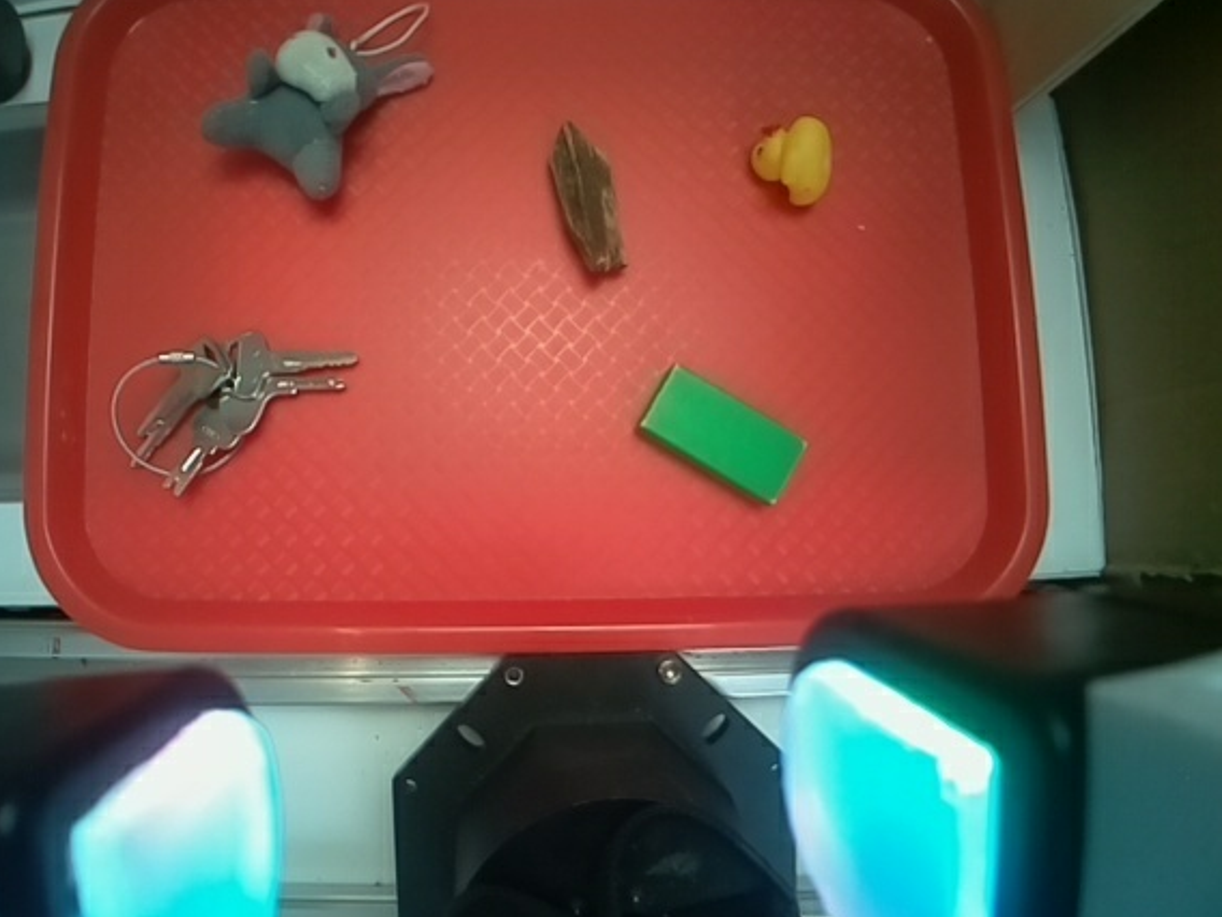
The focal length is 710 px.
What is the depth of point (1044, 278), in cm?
30.0
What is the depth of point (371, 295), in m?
0.29
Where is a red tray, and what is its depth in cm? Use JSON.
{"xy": [532, 586], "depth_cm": 28.2}
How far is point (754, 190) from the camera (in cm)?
29.6
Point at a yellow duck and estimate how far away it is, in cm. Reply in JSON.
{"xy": [792, 160], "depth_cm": 27.5}
